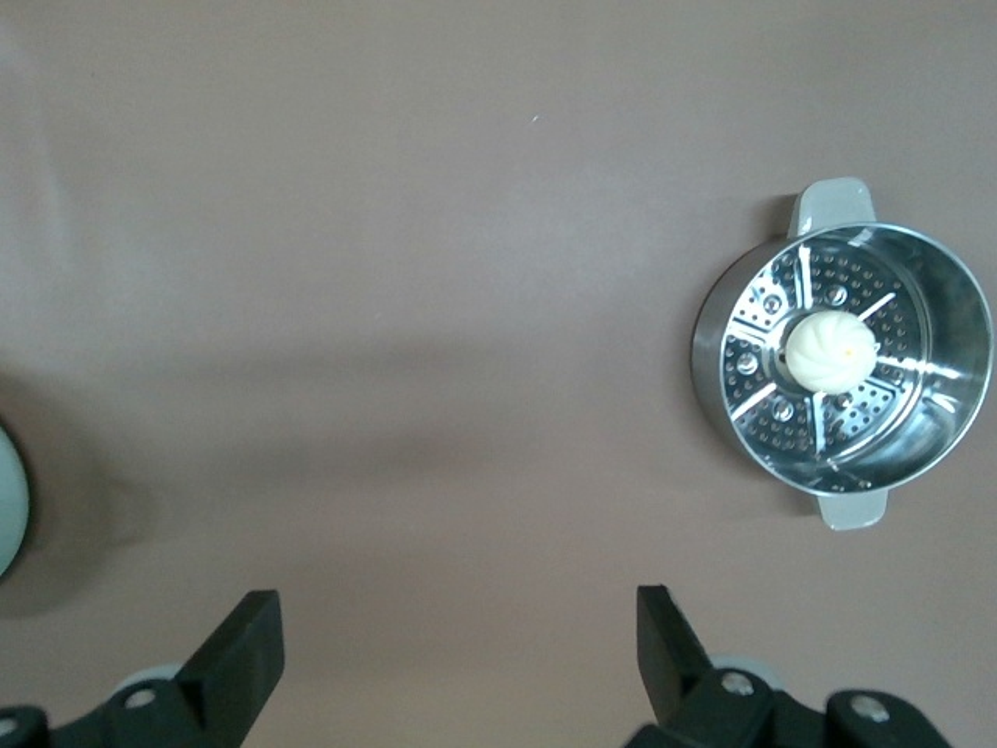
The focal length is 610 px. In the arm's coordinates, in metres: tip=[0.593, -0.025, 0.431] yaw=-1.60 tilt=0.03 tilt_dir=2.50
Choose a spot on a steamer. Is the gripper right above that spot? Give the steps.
Steamer: at (708, 365)
Where the gripper would land: (494, 376)
Offset right in the picture ≈ 0.194 m
Offset up in the picture ≈ 0.014 m
Picture right, in the arm's axes = (cos(yaw), sin(yaw)) = (cos(-1.60), sin(-1.60)) = (-0.029, -1.000)
Picture up, in the arm's axes = (-sin(yaw), cos(yaw)) = (1.000, -0.029)
Move = offset right × picture right + offset up × picture up = 0.194 × (-0.029, -1.000) + 0.014 × (1.000, -0.029) = (0.008, -0.194) m
Goal = tip + move = (0.593, -0.025) + (0.008, -0.194) = (0.601, -0.219) m
Length of the move = √(0.008² + (-0.194)²) = 0.194 m
Lined up (within 0.02 m)? 0.194 ≥ 0.02, so no
